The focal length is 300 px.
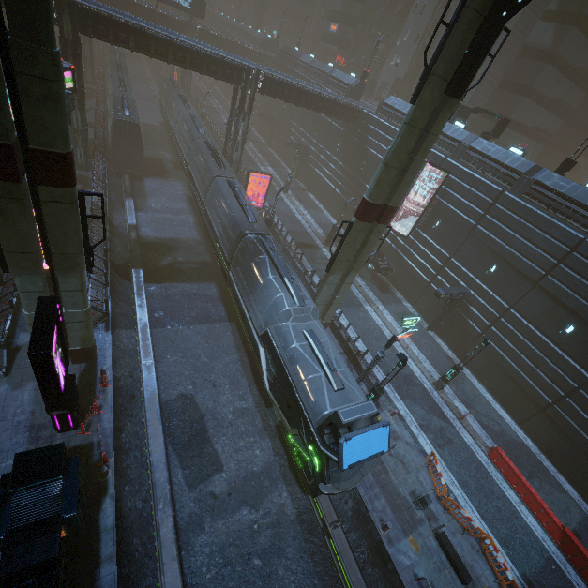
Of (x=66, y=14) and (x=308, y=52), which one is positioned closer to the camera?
(x=66, y=14)

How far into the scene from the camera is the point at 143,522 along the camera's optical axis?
38.8 feet

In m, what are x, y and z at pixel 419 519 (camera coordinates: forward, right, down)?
(14.45, 6.07, 10.84)

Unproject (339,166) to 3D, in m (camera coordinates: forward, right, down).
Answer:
(37.00, 5.71, -15.77)

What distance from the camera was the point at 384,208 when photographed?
1566 centimetres

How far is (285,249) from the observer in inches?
1103

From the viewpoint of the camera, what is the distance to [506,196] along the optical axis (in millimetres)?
21400

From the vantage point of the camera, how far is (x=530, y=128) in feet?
123

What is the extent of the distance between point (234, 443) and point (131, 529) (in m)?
5.18

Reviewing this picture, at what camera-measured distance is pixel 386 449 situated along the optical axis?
12289 mm

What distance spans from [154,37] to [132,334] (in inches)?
879

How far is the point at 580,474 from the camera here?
18.7m

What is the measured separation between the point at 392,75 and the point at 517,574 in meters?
55.7

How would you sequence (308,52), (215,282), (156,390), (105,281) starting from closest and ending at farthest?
(156,390), (105,281), (215,282), (308,52)

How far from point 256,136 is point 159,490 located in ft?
187

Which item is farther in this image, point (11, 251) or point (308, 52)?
point (308, 52)

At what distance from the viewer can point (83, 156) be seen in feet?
87.3

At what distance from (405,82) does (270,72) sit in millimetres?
29607

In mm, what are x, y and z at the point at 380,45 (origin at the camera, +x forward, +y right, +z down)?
(46844, 13555, -38946)

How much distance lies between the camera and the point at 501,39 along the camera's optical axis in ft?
102

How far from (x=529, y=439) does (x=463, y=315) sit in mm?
9457

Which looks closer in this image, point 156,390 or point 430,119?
point 430,119

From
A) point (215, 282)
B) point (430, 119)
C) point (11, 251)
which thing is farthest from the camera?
point (215, 282)
